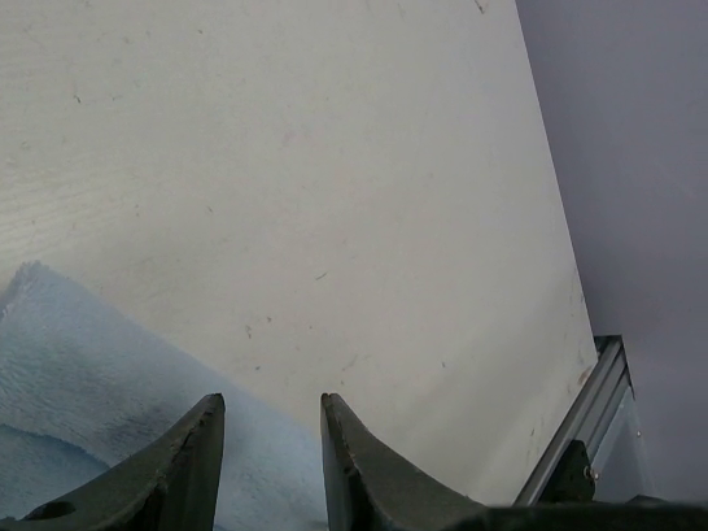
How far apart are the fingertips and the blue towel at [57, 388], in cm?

8.9

